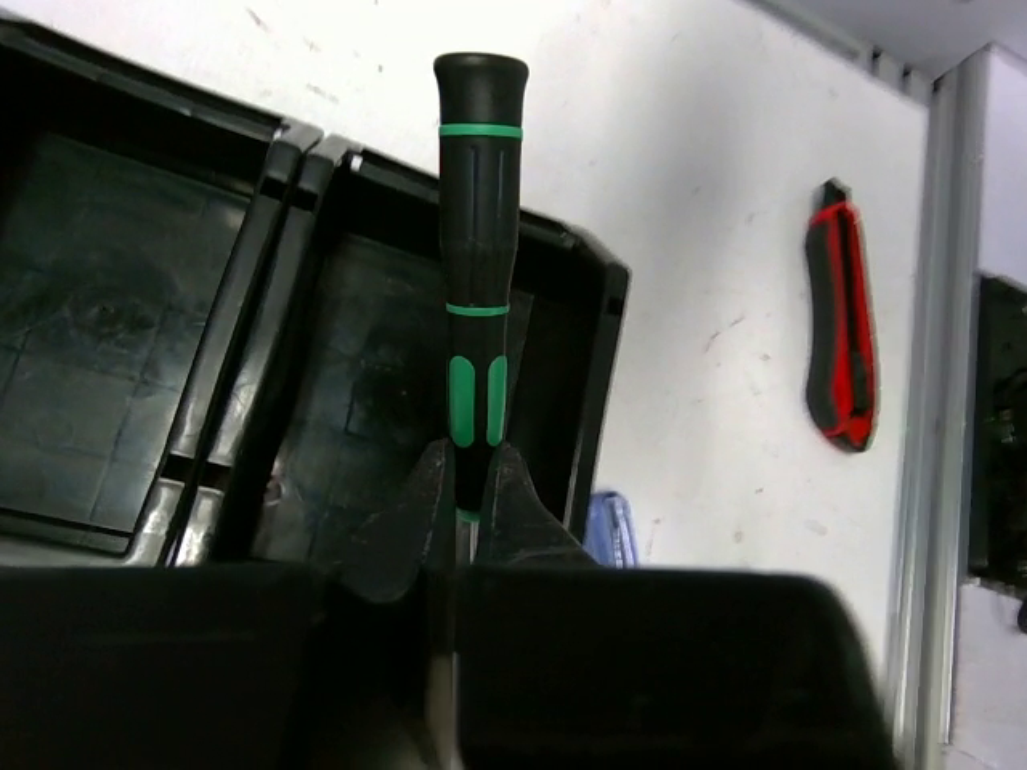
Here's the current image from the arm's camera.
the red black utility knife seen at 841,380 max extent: 6.1 inches
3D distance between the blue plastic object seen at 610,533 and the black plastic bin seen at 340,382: 5.3 inches
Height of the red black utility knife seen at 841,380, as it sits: 0.8 inches
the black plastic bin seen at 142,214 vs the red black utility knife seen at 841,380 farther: The red black utility knife
